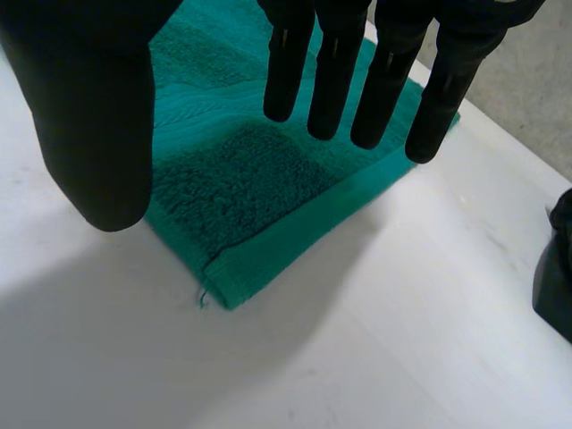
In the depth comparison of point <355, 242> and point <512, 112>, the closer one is point <355, 242>.
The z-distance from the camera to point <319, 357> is 0.123m.
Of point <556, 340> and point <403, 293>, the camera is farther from point <556, 340>.
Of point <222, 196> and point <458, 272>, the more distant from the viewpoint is point <458, 272>.
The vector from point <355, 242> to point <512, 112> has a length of 0.508m.
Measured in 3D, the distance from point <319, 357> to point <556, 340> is 0.159m.
